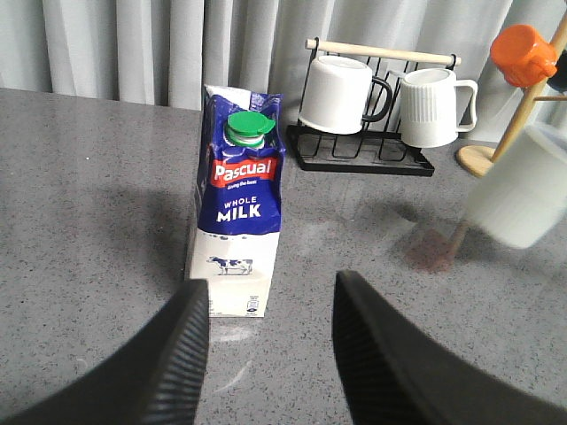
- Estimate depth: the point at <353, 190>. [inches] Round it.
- Roughly 25 inches.
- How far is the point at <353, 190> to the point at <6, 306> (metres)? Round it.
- Roughly 0.44 metres.
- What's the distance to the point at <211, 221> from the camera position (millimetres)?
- Roughly 332 millimetres.
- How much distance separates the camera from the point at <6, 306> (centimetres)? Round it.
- Roughly 38 centimetres.
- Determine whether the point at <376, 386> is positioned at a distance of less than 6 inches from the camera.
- Yes.
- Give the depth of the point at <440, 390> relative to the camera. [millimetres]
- Roughly 67 millimetres.
